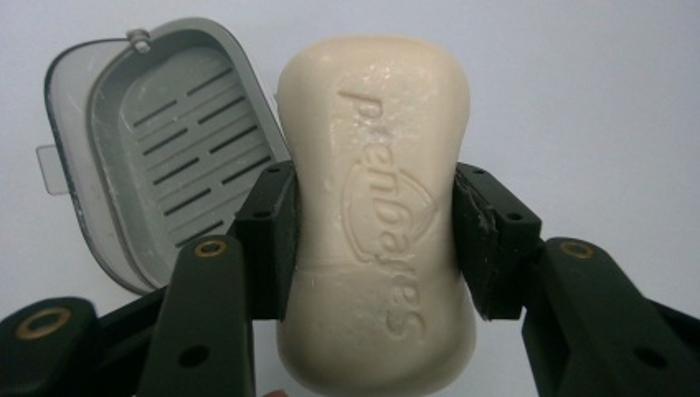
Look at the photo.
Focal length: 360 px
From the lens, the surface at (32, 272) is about 6.9 in away.
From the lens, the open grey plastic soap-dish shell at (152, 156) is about 6.5 in away.
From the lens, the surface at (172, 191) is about 6.4 in away.
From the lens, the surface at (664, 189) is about 8.4 in away.
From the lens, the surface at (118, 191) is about 6.1 in away.
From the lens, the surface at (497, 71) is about 8.9 in away.
